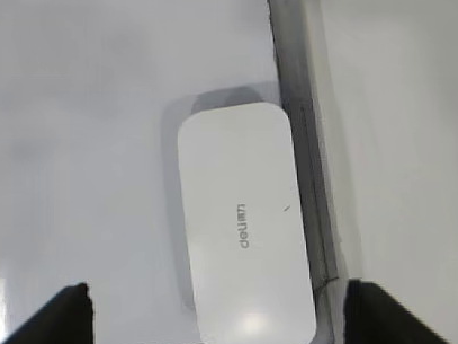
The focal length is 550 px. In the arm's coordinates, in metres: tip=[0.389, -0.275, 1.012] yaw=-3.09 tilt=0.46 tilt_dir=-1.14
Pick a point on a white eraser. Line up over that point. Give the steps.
White eraser: pixel (245, 228)
Where the gripper would land: (268, 253)
Offset right in the image ≈ -0.011 m
Offset up in the image ≈ 0.013 m
Image right, in the arm's axes = (cos(yaw), sin(yaw)) = (cos(-3.09), sin(-3.09)) = (-0.999, -0.052)
Image up, in the arm's axes = (-sin(yaw), cos(yaw)) = (0.052, -0.999)
Move = offset right × image right + offset up × image up = -0.011 × (-0.999, -0.052) + 0.013 × (0.052, -0.999) = (0.012, -0.012) m
Goal = tip + move = (0.389, -0.275) + (0.012, -0.012) = (0.401, -0.287) m
Distance to move = √(0.012² + (-0.012)²) = 0.017 m
Lined up to begin with (within 0.02 m)? 0.017 < 0.02, so yes
